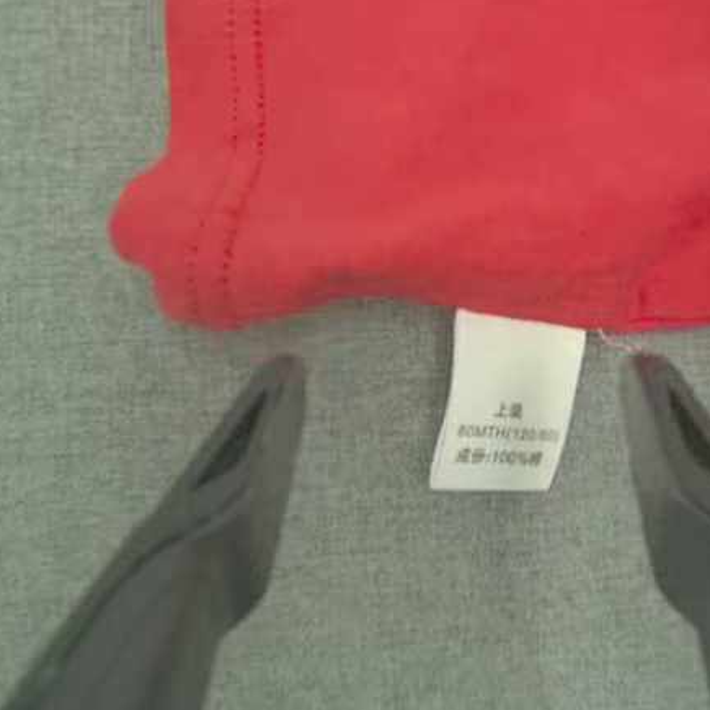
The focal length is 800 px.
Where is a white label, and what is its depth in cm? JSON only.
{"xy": [506, 400], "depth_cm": 14.9}
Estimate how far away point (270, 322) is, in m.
0.149
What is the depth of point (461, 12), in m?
0.159
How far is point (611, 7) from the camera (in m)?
0.166
